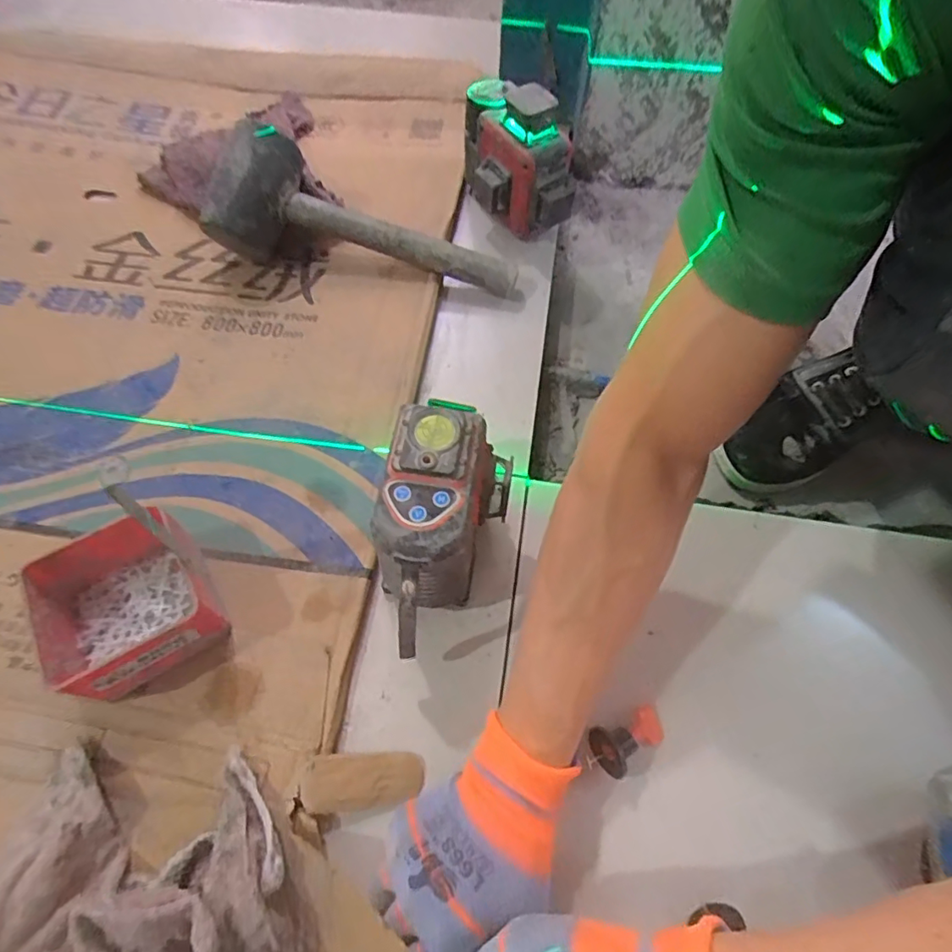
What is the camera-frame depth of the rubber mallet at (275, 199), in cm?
55.0
